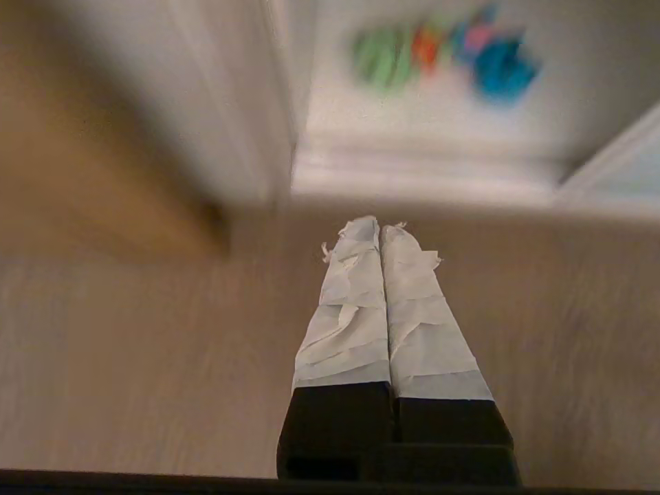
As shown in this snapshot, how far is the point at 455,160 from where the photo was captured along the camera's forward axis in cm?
79.4

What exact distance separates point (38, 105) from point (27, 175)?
148mm

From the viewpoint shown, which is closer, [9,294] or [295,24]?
[295,24]

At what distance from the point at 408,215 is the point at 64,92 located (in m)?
0.600

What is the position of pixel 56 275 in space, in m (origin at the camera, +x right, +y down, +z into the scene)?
(-0.503, 0.051, 0.821)

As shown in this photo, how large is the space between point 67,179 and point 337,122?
477 millimetres

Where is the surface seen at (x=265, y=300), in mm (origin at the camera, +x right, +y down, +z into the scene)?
(-116, 95, 802)

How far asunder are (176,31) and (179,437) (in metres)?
0.630

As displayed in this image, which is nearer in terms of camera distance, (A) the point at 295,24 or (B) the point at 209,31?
(B) the point at 209,31

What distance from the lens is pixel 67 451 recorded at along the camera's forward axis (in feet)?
2.456

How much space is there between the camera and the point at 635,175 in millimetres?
715

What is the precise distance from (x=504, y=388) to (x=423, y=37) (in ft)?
2.034

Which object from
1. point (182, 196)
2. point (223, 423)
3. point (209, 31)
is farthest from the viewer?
point (223, 423)

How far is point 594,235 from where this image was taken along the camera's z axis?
82.2cm

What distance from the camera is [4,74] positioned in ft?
1.014

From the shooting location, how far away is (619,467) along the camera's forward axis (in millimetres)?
721

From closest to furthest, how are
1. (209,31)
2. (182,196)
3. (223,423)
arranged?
(209,31), (182,196), (223,423)

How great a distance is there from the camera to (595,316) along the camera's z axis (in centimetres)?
78.5

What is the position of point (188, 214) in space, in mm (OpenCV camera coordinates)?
(-194, -44, 614)

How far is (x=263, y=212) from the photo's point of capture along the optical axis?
83.9 centimetres

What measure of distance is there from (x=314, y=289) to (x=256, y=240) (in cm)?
14.1

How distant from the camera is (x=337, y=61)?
2.757ft

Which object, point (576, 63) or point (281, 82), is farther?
point (576, 63)
